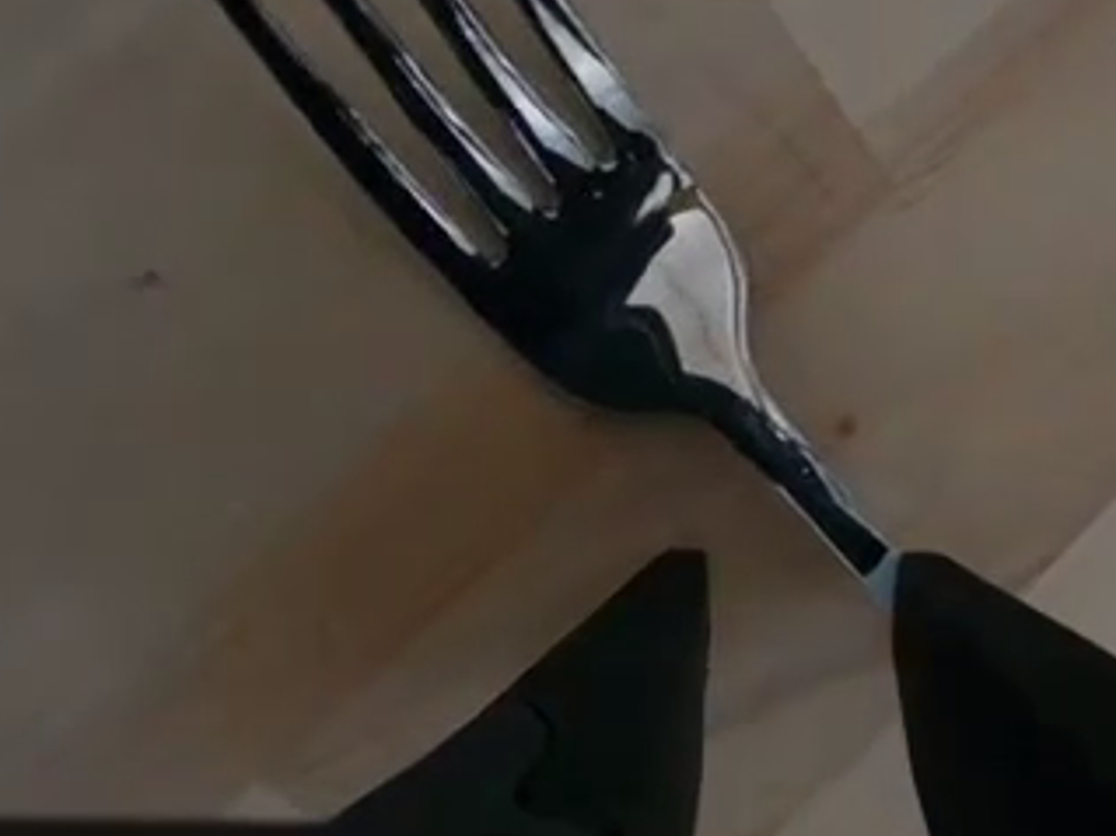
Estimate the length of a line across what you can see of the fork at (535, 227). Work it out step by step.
True span ~ 1.9 cm
Edges: (457, 288), (659, 133)
Apparent span = sqrt((659 - 457)**2 + (288 - 133)**2) = 255 px
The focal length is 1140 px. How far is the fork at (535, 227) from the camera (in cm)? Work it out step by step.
Depth = focal length * true span / apparent span = 1140 * 1.9 / 255 = 8.5 cm
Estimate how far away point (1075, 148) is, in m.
0.10
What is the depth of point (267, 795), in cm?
9.2
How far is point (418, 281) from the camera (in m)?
0.09
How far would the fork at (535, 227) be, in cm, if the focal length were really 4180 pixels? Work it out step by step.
Depth = focal length * true span / apparent span = 4180 * 1.9 / 255 = 31.1 cm
